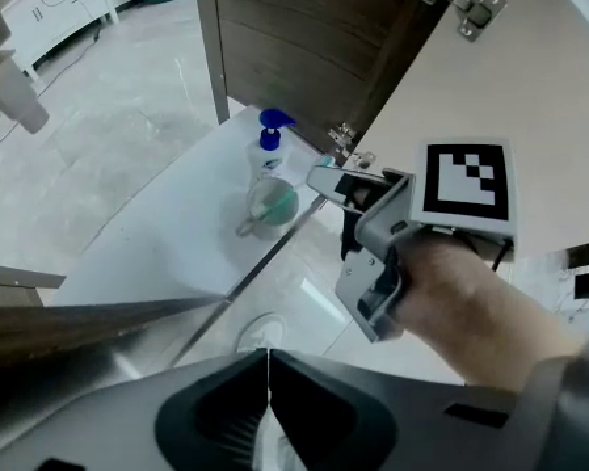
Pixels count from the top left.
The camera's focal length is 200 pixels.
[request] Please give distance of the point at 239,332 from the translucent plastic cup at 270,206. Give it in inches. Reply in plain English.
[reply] The estimated distance from the translucent plastic cup at 270,206 to the point at 239,332 is 15.5 inches.
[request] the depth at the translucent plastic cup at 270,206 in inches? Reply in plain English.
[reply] The z-distance from the camera to the translucent plastic cup at 270,206 is 11.8 inches.
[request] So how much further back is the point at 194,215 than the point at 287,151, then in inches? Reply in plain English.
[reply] In this image, the point at 194,215 is behind the point at 287,151 by roughly 2.2 inches.
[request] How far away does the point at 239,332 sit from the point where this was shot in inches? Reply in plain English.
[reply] Looking through the camera, the point at 239,332 is about 19.8 inches away.
